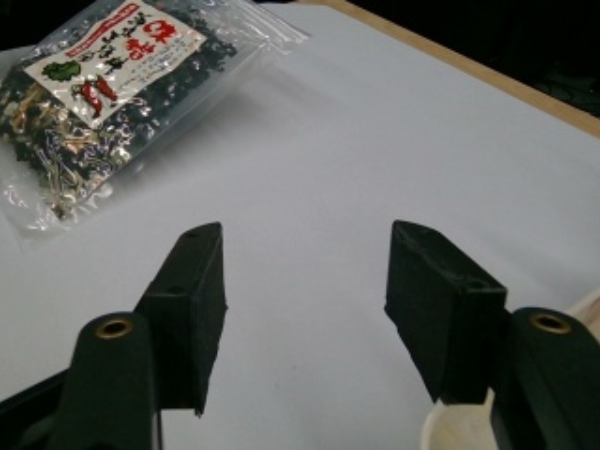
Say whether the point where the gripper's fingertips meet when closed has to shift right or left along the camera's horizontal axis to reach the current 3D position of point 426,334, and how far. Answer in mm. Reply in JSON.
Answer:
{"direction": "right", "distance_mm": 24}

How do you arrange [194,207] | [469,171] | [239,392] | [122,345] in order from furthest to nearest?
1. [469,171]
2. [194,207]
3. [239,392]
4. [122,345]

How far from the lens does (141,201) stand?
0.945 ft

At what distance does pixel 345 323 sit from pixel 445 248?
0.516 feet

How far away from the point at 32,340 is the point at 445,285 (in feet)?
0.741

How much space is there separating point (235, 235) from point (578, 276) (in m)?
0.223

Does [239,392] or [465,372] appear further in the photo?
[239,392]

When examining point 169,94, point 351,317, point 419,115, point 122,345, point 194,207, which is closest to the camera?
point 122,345

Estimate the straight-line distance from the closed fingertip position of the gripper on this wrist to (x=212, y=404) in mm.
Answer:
126

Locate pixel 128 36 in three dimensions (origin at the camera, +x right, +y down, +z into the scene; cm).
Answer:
(-14.8, -16.3, 34.1)

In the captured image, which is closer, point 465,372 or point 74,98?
point 465,372

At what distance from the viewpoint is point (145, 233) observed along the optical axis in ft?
0.883

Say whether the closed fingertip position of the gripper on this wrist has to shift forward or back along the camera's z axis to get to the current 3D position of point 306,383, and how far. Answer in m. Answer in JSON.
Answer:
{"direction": "forward", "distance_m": 0.096}

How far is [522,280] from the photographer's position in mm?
265

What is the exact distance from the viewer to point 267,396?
20.2 centimetres

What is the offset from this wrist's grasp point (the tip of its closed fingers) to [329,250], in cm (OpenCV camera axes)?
(1.7, 1.0, 15.8)

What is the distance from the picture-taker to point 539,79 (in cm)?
189.7

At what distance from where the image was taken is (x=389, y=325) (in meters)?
0.235

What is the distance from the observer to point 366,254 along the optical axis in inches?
10.66

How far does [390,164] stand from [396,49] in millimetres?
224

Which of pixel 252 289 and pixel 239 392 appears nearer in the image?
pixel 239 392

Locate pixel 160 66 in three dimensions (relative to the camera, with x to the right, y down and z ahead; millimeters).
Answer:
(-113, -128, 322)

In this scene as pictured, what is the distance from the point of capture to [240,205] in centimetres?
29.3

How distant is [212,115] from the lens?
1.208 ft

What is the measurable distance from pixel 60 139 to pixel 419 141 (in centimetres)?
29.6

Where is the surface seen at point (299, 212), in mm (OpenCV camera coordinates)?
(-1, -9, 293)

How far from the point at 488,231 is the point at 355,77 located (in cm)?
22.8
